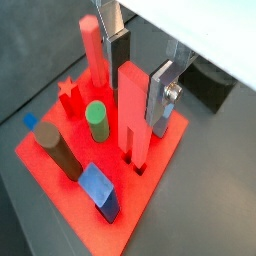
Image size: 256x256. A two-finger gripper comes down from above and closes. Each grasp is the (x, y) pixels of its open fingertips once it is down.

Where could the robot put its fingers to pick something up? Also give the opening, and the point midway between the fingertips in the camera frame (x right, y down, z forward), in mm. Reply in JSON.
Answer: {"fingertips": [[84, 131], [113, 118]], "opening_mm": 53, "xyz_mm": [-45, -5, 271]}

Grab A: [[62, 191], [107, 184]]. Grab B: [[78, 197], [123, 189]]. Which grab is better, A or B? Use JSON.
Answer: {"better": "B", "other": "finger_hits_object"}

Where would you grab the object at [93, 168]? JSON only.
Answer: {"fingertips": [[87, 214], [114, 173]]}

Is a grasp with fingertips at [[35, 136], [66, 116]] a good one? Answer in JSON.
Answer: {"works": false, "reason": "finger_hits_object"}

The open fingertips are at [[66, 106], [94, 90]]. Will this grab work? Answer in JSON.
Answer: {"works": false, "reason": "finger_hits_object"}

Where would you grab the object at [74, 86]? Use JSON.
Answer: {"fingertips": [[57, 110], [86, 93]]}

